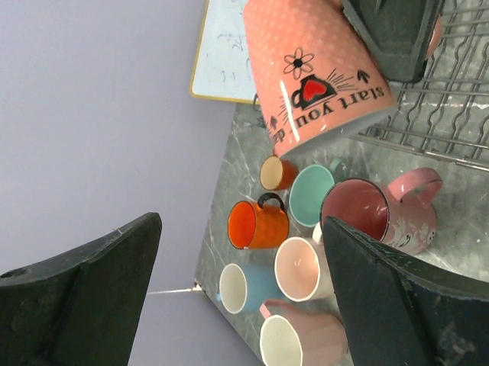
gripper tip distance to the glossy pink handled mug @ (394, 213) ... 0.209 meters
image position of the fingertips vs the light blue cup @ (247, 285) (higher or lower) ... higher
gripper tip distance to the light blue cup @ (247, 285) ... 0.361 meters
